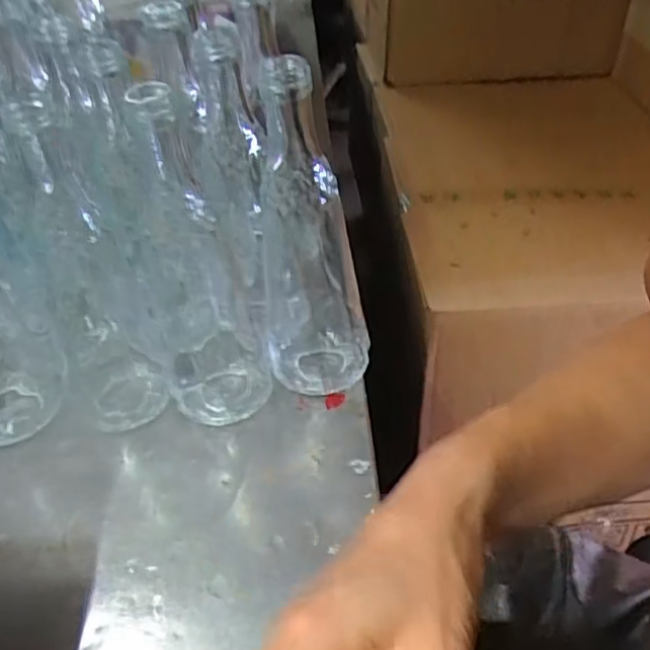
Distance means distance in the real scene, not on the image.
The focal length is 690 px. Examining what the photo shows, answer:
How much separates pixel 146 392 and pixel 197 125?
0.183 m

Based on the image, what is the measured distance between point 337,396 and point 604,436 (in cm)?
19.1

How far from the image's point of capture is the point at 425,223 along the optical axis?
0.730 metres

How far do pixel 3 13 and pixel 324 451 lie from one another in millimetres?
353

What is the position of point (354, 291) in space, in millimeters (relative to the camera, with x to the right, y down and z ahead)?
(20, -22, 448)

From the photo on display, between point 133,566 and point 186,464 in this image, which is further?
point 186,464

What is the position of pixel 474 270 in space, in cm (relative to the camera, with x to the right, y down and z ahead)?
(14.8, -5.4, 67.8)

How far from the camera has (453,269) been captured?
0.680 meters

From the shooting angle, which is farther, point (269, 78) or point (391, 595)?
point (269, 78)

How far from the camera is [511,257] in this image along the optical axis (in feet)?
2.266

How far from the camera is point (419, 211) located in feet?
2.471

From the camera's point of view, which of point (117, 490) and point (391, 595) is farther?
point (117, 490)

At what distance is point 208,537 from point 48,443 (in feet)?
0.436

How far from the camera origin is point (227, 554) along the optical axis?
37.8 centimetres

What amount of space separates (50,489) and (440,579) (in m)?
0.294

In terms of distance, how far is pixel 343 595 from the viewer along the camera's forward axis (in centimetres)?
22.9

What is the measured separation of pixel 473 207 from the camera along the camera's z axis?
2.512ft

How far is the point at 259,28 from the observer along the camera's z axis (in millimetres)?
406

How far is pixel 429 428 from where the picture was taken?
715mm

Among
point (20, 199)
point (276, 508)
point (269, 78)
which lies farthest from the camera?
point (20, 199)

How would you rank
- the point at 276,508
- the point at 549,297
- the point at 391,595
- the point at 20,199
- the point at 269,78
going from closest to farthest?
1. the point at 391,595
2. the point at 269,78
3. the point at 276,508
4. the point at 20,199
5. the point at 549,297

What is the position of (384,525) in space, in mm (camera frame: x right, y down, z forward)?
(21, 72, 244)

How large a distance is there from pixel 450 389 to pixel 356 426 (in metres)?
0.274
